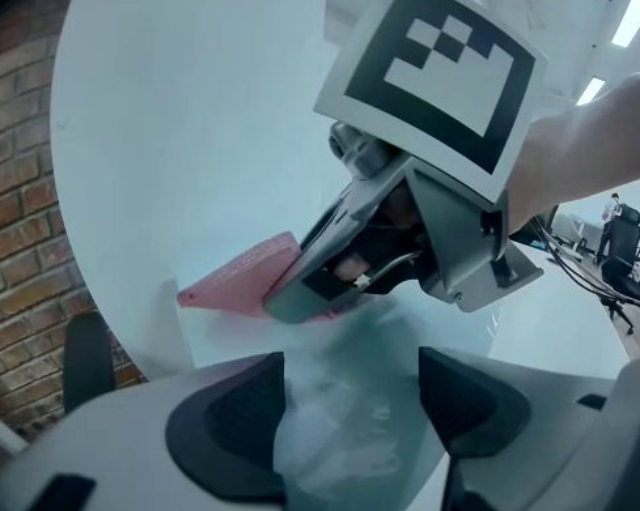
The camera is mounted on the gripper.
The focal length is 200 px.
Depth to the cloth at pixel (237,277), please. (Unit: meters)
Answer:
Roughly 0.140 m
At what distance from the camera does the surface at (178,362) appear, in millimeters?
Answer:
Roughly 218 mm
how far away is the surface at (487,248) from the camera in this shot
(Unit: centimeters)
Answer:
Roughly 7.4 cm
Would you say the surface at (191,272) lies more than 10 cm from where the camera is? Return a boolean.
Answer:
True
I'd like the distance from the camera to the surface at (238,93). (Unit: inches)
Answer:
Roughly 9.5 in
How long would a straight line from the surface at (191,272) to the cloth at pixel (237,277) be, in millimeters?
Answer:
Roughly 210 mm
